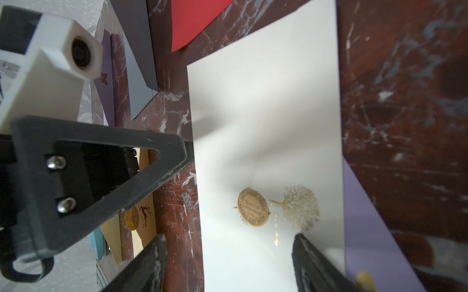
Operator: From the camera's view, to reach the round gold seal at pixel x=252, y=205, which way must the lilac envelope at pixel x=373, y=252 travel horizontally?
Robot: Left
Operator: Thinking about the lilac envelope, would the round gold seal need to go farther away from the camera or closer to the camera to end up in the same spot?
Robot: Closer
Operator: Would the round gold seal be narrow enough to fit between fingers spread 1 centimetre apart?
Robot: No
